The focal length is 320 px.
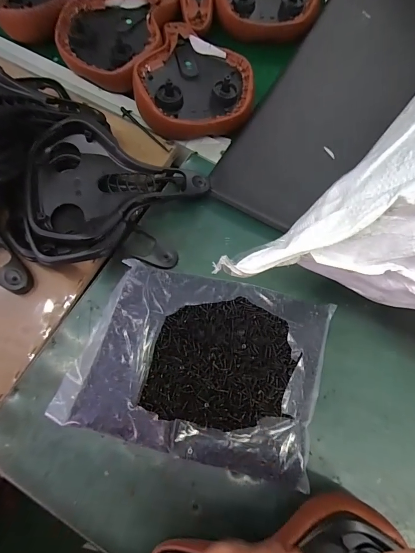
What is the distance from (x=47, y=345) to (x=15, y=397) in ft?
0.226

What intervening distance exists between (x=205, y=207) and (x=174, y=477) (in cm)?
35.9

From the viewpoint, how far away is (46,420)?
0.385 m

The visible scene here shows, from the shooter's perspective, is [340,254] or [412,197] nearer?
[412,197]

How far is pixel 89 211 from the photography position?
0.440m

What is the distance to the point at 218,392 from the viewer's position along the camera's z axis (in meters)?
0.390

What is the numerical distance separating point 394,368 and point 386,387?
0.090 ft

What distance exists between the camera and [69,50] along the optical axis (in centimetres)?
55.9

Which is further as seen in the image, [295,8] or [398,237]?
[295,8]

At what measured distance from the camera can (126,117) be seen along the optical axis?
549mm

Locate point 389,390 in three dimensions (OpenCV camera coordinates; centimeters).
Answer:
(23.3, 14.6, 41.3)

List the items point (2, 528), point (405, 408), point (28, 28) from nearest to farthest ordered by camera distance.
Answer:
point (405, 408) < point (28, 28) < point (2, 528)

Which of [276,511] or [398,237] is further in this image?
[276,511]

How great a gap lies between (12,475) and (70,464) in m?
0.066

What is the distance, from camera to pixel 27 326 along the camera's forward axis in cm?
44.0

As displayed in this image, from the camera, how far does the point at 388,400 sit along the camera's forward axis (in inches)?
16.10

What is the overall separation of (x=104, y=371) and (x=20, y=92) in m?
0.399

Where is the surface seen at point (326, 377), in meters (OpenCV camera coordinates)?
(0.150, 0.128, 0.408)

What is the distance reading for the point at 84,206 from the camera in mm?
439

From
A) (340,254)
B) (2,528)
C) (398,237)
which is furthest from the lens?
(2,528)

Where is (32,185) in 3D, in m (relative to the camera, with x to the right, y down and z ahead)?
(-0.237, -0.124, 0.436)

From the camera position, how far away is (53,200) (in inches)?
17.21

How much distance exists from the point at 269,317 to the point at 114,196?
10.60 inches
